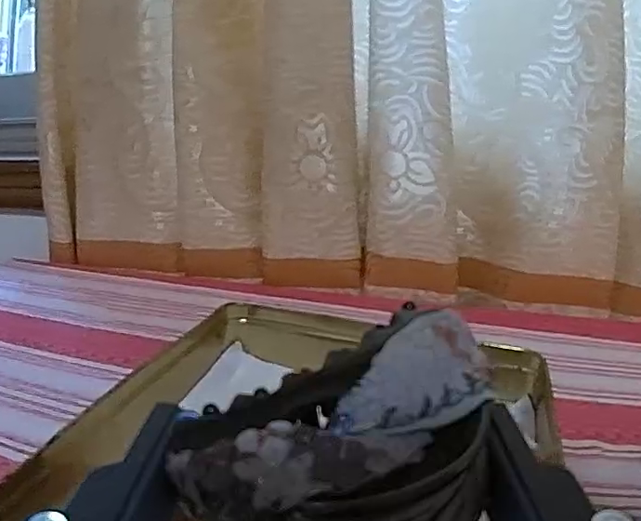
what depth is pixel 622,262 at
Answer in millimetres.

508 millimetres

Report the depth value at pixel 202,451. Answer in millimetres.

94 millimetres

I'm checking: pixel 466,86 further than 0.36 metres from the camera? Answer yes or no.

yes

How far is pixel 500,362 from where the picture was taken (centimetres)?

31.3 centimetres

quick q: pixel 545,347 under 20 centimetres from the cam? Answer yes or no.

no

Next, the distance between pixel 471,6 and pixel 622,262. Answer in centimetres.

28.9 centimetres

